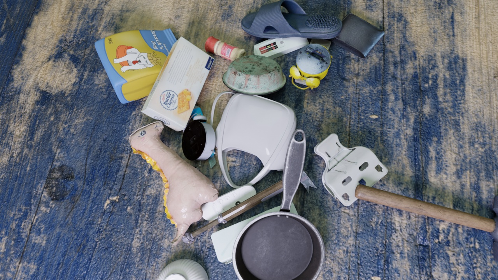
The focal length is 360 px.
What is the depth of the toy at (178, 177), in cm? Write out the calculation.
Endpoints: (154, 121), (198, 221)
Actual span ≈ 24.7 cm
Span in the image = √((198 - 154)² + (221 - 121)²) = 109 px
Distance = focal length · actual span / span in the image = 360 · 24.7 / 109 = 81.6 cm
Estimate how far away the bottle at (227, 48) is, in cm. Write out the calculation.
Endpoints: (206, 39), (244, 55)
Actual span ≈ 10.9 cm
Span in the image = √((244 - 206)² + (55 - 39)²) = 41 px
Distance = focal length · actual span / span in the image = 360 · 10.9 / 41 = 95.7 cm
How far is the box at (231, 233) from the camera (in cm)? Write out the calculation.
Endpoints: (214, 248), (297, 213)
Actual span ≈ 19.9 cm
Span in the image = √((297 - 214)² + (248 - 213)²) = 90 px
Distance = focal length · actual span / span in the image = 360 · 19.9 / 90 = 79.6 cm
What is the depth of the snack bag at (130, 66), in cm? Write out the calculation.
Endpoints: (105, 70), (176, 39)
Actual span ≈ 20.5 cm
Span in the image = √((176 - 105)² + (70 - 39)²) = 77 px
Distance = focal length · actual span / span in the image = 360 · 20.5 / 77 = 95.8 cm
